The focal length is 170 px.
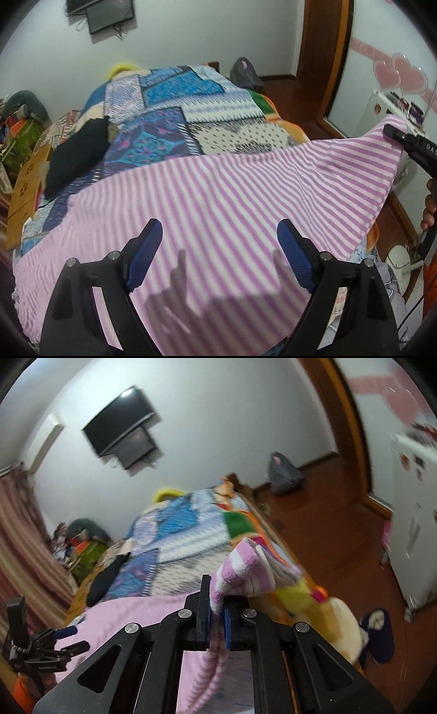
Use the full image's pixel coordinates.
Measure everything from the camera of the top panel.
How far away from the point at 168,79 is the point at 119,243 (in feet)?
2.078

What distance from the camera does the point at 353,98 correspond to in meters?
0.827

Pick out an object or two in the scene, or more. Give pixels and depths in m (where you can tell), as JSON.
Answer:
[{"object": "pink-and-white striped towel", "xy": [224, 197]}, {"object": "patchwork bedspread", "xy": [178, 109], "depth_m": 0.404}, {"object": "dark cushion", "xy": [76, 153], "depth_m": 0.319}]

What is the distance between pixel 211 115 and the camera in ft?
1.385

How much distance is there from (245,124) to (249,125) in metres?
0.011

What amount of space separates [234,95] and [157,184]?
39.3cm

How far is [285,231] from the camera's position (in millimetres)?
100

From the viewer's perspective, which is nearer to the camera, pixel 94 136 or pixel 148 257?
pixel 148 257

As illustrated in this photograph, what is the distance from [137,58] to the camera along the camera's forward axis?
3.597ft

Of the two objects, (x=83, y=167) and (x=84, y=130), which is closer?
(x=83, y=167)

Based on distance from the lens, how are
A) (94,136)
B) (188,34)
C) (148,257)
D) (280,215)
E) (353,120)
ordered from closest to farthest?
1. (148,257)
2. (280,215)
3. (94,136)
4. (353,120)
5. (188,34)

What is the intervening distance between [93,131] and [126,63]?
1.235m

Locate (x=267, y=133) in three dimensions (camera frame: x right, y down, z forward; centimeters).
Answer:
(12.0, -10.8, 39.4)

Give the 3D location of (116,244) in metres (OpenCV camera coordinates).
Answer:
(-0.124, 0.082, 0.162)

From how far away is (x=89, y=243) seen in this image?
163mm

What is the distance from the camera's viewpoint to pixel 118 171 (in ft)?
0.901

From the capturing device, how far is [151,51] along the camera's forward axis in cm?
110.8

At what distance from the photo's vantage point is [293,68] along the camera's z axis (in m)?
1.816
